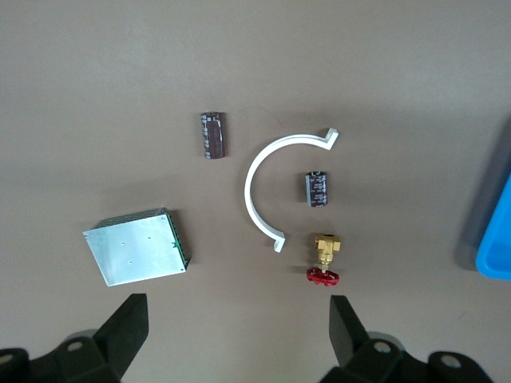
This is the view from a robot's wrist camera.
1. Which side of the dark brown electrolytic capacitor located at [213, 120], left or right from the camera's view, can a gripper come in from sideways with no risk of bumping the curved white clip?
left
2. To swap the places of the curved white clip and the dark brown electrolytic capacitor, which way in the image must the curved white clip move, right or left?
left
